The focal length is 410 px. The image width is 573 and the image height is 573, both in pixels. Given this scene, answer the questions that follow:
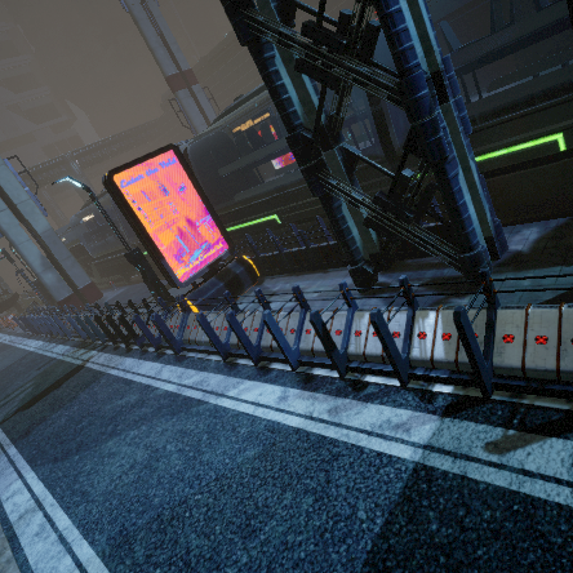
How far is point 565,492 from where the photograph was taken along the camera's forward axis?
3592 millimetres

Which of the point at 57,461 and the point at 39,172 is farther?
the point at 39,172

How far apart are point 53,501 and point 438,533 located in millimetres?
7133

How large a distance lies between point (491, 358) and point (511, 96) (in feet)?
18.1

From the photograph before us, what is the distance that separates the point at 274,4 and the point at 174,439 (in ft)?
26.9

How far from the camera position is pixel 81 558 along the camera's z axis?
6.10 metres

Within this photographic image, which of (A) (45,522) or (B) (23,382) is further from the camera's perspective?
(B) (23,382)

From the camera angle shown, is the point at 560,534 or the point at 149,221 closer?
the point at 560,534

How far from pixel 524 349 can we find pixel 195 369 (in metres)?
7.31

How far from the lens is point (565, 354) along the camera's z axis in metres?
4.39

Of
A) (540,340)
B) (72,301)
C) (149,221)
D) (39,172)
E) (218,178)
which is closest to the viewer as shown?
(540,340)

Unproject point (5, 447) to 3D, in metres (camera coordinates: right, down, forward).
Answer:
(-7.40, 4.26, 11.48)

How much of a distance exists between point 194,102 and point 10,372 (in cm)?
2087

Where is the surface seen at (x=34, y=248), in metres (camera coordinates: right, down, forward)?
(-13.61, -2.07, 23.41)

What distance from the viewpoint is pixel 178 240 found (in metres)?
18.7

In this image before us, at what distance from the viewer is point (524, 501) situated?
12.2 feet

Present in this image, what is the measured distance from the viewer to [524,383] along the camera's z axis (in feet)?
15.2

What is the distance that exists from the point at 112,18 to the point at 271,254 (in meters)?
76.4

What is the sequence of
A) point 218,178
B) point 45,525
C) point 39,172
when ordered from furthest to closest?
1. point 39,172
2. point 218,178
3. point 45,525

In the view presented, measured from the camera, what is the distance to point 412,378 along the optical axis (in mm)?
5842

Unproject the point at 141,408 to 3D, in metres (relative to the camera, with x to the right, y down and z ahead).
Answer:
(-3.23, 2.74, 9.52)

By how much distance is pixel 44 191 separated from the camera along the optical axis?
201 feet

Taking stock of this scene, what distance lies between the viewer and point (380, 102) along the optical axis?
32.0 ft
